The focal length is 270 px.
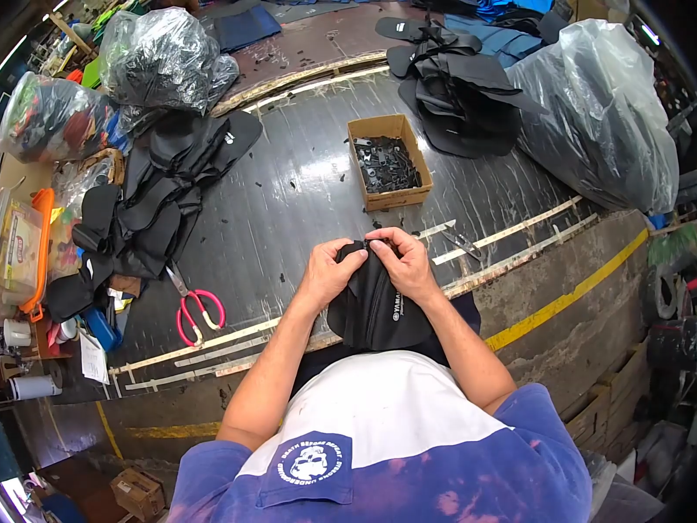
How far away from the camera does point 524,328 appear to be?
3.766ft

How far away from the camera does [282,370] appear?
37.4 centimetres

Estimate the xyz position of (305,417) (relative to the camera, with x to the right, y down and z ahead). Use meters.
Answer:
(-0.054, 0.204, 0.304)

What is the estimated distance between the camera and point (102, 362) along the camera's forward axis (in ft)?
1.424

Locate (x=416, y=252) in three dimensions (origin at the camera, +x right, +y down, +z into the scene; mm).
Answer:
(107, -15, 410)

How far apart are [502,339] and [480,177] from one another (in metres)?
0.985

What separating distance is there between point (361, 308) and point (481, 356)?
22.2cm

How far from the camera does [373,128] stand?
1.629 feet

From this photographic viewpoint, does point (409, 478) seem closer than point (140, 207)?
Yes

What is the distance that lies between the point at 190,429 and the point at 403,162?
66.20 inches

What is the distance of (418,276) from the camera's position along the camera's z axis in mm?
408

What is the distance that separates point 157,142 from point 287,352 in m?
0.607

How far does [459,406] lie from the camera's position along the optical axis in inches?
10.48

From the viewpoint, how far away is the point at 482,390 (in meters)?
0.362

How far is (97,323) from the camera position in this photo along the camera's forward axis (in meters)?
0.419

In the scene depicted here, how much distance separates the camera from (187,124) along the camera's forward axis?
518 mm

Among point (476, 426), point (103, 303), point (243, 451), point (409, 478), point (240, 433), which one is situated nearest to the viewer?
point (409, 478)

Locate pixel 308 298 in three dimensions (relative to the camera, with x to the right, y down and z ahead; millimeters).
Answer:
(-60, 55, 395)

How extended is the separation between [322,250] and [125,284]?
49.3cm

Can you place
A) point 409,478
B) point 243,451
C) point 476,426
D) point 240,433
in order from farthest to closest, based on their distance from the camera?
point 240,433
point 243,451
point 476,426
point 409,478

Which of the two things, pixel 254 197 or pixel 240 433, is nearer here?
pixel 240 433

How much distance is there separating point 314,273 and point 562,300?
1537 millimetres

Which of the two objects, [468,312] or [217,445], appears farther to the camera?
[468,312]
